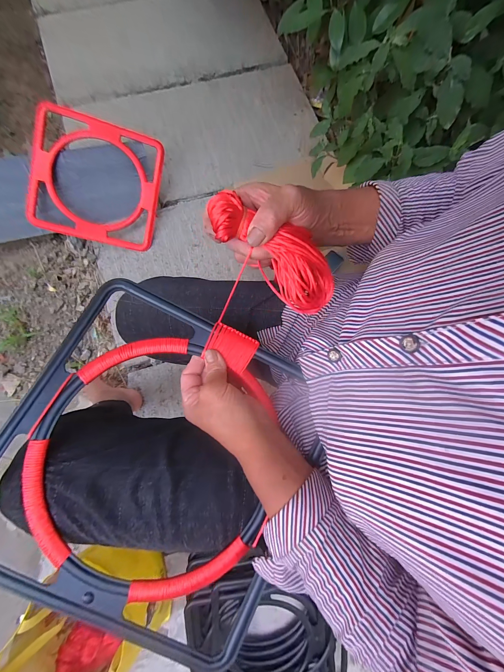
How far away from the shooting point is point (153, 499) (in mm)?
271

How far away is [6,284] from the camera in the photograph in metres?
0.768

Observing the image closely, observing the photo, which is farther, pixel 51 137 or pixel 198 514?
pixel 51 137

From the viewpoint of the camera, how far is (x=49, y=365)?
29.9cm

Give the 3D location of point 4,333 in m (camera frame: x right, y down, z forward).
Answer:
(-0.718, -0.006, 0.746)

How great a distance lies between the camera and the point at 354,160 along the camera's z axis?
25.49 inches

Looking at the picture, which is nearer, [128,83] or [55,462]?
[55,462]

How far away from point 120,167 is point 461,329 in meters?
0.937

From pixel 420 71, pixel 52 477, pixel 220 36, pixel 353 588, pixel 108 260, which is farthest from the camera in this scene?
pixel 220 36

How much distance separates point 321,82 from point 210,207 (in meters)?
1.065

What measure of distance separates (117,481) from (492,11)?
830 mm

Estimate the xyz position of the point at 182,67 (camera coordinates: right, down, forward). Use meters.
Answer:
(-0.255, -0.985, 0.946)

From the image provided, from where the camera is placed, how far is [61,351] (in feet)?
0.993

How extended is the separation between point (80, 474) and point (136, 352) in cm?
13.8

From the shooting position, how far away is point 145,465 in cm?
28.9

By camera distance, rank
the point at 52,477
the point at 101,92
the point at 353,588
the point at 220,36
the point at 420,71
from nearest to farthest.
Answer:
the point at 353,588 < the point at 52,477 < the point at 420,71 < the point at 101,92 < the point at 220,36

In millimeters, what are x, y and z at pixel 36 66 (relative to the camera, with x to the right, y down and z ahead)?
(-822, -1028, 983)

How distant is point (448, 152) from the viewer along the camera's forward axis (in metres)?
0.494

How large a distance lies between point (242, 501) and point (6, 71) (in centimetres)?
161.8

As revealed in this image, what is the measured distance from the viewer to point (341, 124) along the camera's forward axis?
0.584 m

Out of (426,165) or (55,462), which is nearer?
(55,462)

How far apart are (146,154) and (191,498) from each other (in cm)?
91.4

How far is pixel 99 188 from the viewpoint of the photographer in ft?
2.573
